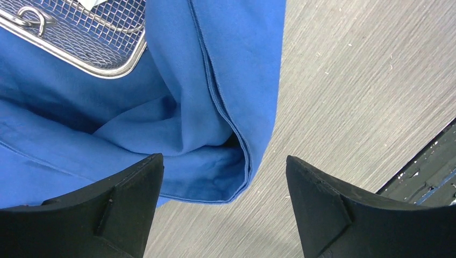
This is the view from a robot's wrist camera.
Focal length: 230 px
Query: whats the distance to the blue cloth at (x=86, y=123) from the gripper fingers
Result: 6.9 in
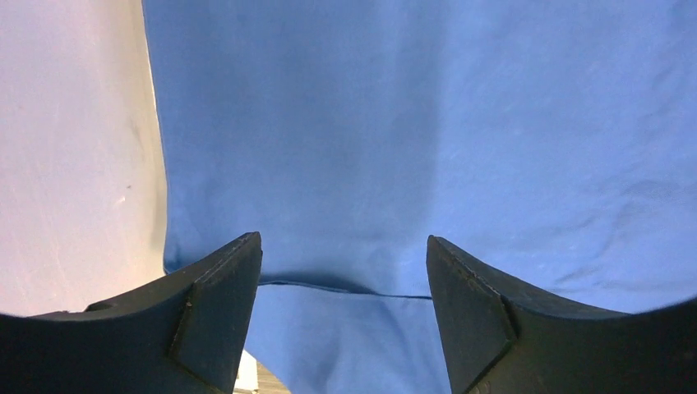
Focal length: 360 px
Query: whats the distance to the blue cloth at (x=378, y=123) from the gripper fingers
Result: 3.3 in
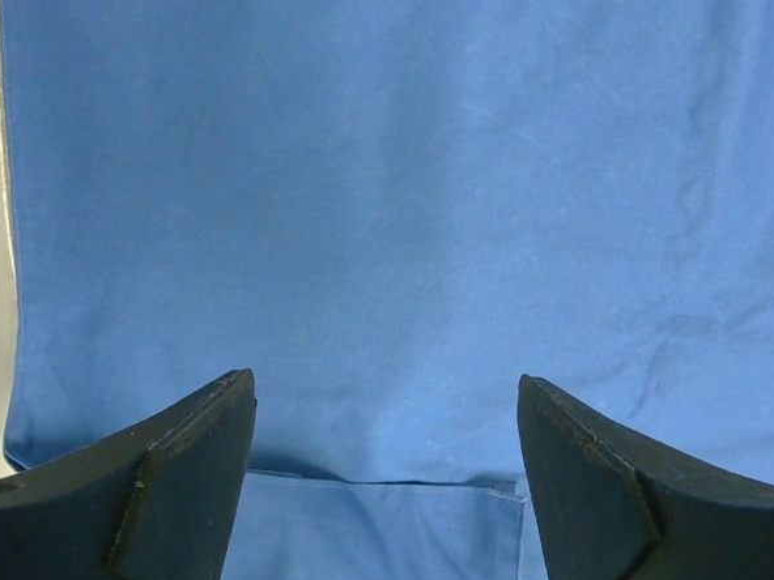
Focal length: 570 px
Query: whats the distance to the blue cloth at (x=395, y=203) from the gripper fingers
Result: 4.2 in
